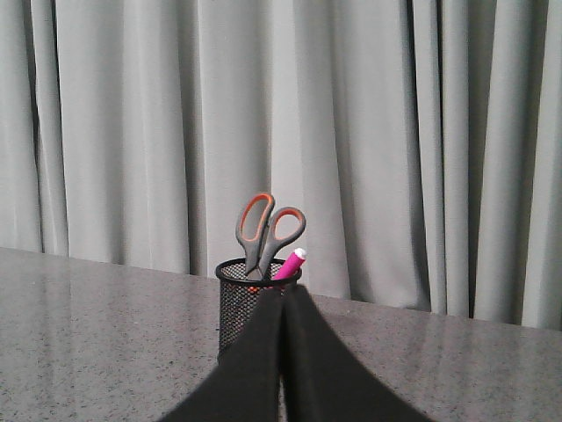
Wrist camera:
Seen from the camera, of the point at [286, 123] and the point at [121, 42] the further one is the point at [121, 42].
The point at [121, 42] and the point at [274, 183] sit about 40 cm from each other.
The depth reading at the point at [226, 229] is 72 cm.
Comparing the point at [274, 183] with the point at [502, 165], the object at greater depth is the point at [274, 183].
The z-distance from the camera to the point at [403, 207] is 62 cm.
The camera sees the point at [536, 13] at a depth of 55 cm.
